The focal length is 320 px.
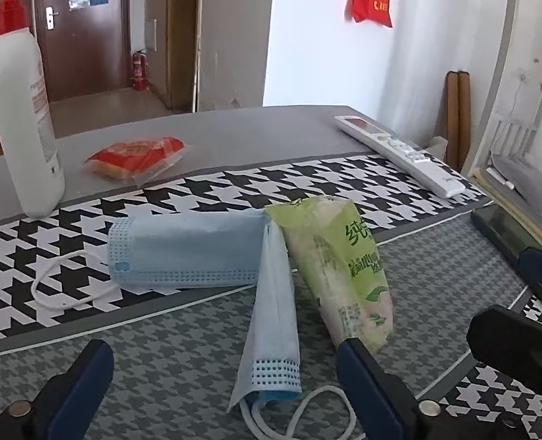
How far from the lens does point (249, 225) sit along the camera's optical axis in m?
0.160

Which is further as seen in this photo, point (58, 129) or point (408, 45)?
point (58, 129)

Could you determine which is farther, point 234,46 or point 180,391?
point 234,46

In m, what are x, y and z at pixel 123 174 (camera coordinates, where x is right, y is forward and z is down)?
(-0.120, 0.242, -0.040)

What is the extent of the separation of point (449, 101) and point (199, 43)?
1.634 metres

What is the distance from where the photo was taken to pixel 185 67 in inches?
92.97

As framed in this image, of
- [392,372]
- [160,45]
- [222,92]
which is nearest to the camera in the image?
[392,372]

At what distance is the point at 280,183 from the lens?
11.05 inches

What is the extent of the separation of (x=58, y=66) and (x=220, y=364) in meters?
3.728

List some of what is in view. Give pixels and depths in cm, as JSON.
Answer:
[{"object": "light blue face mask", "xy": [185, 254], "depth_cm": 16.0}, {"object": "white remote", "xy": [403, 152], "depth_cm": 34.6}, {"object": "red snack packet", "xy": [138, 157], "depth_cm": 24.7}, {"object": "green tissue pack", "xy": [341, 267], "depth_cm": 14.3}, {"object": "white pump bottle", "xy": [23, 121], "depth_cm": 16.2}]

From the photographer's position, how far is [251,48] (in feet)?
4.103

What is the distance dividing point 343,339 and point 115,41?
373.7 centimetres

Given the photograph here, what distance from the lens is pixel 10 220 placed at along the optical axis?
0.196m

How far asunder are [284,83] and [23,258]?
1274 millimetres

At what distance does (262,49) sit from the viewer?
1178mm

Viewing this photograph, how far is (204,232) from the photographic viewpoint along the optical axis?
15.8 centimetres

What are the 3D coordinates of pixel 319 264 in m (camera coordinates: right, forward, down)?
(0.023, 0.145, 0.020)

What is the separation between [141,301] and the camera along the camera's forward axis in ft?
0.531
